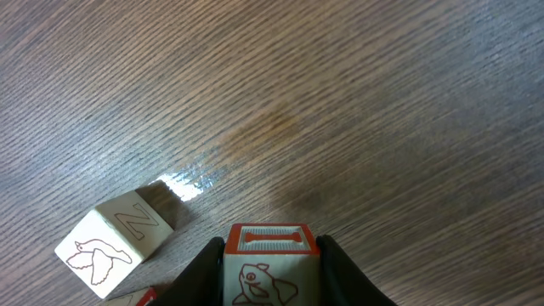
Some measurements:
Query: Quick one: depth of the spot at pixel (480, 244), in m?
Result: 0.131 metres
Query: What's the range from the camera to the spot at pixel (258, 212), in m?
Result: 0.139 metres
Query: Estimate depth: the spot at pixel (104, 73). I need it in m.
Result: 0.138 metres
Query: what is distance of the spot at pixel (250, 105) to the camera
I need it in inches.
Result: 5.3 inches
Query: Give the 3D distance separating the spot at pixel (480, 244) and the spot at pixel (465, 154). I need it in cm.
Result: 4.5 centimetres
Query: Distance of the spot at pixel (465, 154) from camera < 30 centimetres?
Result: Yes
